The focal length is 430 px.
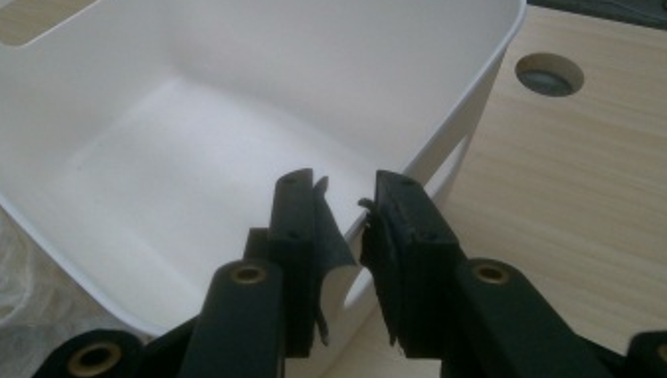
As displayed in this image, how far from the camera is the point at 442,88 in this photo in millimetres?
229

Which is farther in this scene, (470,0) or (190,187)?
(190,187)

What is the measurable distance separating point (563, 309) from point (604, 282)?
0.031m

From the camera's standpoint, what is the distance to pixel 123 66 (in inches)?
11.91

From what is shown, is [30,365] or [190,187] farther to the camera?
[190,187]

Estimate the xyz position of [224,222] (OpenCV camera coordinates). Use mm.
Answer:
(-69, 21, 267)

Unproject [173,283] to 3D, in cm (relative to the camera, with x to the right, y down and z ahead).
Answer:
(-9.3, 5.5, 24.6)

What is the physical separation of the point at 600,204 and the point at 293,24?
0.731 feet

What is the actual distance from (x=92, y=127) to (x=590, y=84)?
0.371 meters

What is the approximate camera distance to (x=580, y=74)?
0.342 metres

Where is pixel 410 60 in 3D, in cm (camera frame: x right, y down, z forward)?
(4.2, -7.0, 23.5)

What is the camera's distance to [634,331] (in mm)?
238

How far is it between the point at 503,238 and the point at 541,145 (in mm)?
81

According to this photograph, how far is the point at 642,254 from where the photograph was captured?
0.855ft

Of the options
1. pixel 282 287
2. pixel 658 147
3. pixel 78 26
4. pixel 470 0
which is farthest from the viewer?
pixel 658 147

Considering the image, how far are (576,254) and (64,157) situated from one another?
1.102 feet

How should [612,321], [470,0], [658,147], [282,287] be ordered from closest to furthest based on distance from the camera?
[282,287]
[470,0]
[612,321]
[658,147]

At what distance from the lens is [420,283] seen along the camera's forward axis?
7.5cm

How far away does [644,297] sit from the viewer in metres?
0.247

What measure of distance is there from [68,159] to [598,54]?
0.409 m

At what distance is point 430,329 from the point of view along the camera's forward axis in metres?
0.076

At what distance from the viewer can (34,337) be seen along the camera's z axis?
0.668ft
